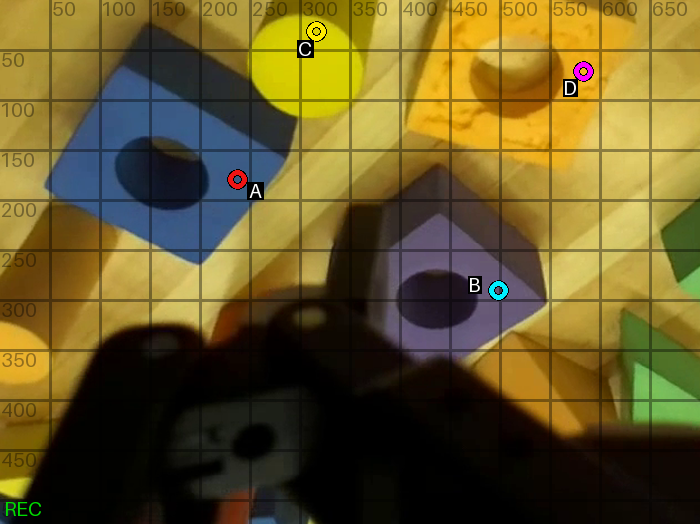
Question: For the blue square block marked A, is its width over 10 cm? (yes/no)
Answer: No.

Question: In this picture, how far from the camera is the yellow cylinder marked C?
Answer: Roughly 26.1 cm.

